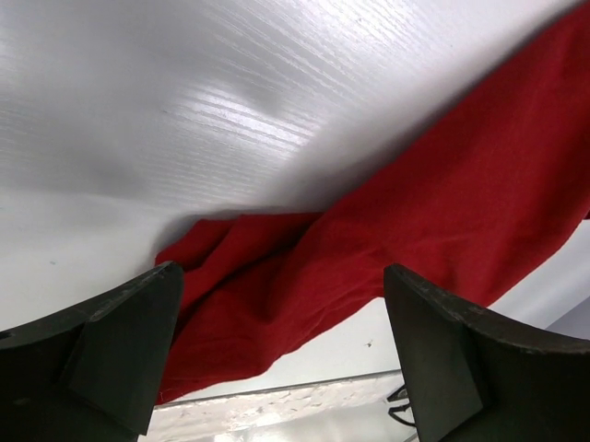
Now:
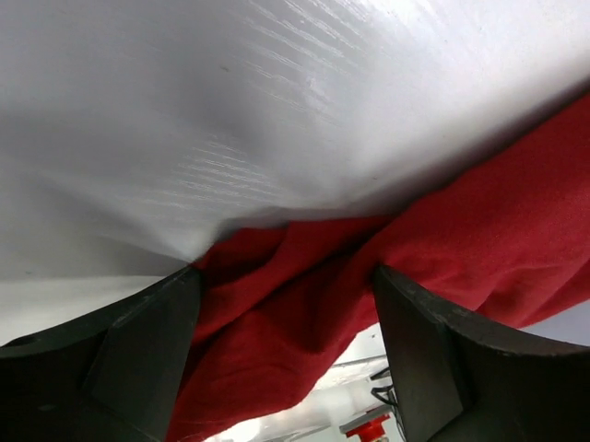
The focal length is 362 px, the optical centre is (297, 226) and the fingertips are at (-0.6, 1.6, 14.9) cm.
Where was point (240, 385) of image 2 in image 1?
[212, 351]
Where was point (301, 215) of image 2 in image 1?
[250, 211]
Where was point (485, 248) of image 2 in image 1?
[394, 224]
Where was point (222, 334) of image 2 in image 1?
[197, 309]
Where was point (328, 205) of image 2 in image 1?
[273, 203]
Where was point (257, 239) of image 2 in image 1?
[213, 230]
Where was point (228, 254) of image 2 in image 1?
[191, 244]
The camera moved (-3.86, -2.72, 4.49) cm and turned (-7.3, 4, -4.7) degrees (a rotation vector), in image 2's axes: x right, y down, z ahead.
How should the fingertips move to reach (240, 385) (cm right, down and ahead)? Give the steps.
Match in image 1: (212, 351)
Lens distortion: small
With the camera's turn undone = (212, 351) rotated by (7.3, -4, 4.7) degrees = (180, 295)
Shift in y = 295 − 385 = -90 px
Pixels from centre = 295 − 226 = 69 px
Depth = (focal length × move down − pixels from centre × move ahead) ÷ shift = (362 × (-2.72) − 69 × 4.49) ÷ (-90) = (-984.64 − 309.81) ÷ (-90) = -1294.45 ÷ (-90) = 14.4 cm
Right of the camera = (x − centre x) × depth ÷ focal length = (240 − 297) × 14.4 ÷ 362 = -2.3 cm
Down from the camera = (y − centre y) × depth ÷ focal length = (385 − 226) × 14.4 ÷ 362 = 6.3 cm
Offset = (right, down, depth) − fingertips = (-2.3, 6.3, 14.4) − (-0.6, 1.6, 14.9) = (-1.7, 4.7, -0.5) cm
If I closed now, would that point be between the fingertips? no
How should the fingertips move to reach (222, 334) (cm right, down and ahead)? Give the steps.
Match in image 1: (197, 309)
Lens distortion: small
With the camera's turn undone = (197, 309) rotated by (7.3, -4, 4.7) degrees = (167, 253)
Shift in y = 253 − 334 = -81 px
Pixels from centre = 253 − 226 = 27 px
Depth = (focal length × move down − pixels from centre × move ahead) ÷ shift = (362 × (-2.72) − 27 × 4.49) ÷ (-81) = (-984.64 − 121.23) ÷ (-81) = -1105.87 ÷ (-81) = 13.7 cm
Right of the camera = (x − centre x) × depth ÷ focal length = (222 − 297) × 13.7 ÷ 362 = -2.8 cm
Down from the camera = (y − centre y) × depth ÷ focal length = (334 − 226) × 13.7 ÷ 362 = 4.1 cm
Offset = (right, down, depth) − fingertips = (-2.8, 4.1, 13.7) − (-0.6, 1.6, 14.9) = (-2.2, 2.5, -1.2) cm
If I closed now, would that point be between the fingertips? maybe
